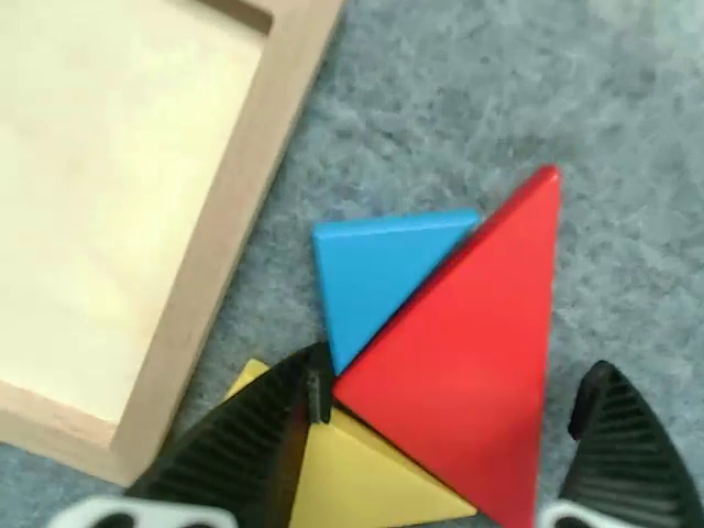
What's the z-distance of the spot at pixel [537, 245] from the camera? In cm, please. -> Looks like 10.1 cm.
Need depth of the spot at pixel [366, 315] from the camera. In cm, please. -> It's 10.8 cm away.
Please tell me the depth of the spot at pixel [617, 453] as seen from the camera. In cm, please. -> It's roughly 8.6 cm from the lens.
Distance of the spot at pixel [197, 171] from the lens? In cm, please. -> 10.3 cm.
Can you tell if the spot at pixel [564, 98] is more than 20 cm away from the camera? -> no
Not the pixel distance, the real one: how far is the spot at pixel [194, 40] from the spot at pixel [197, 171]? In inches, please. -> It comes to 1.0 in.
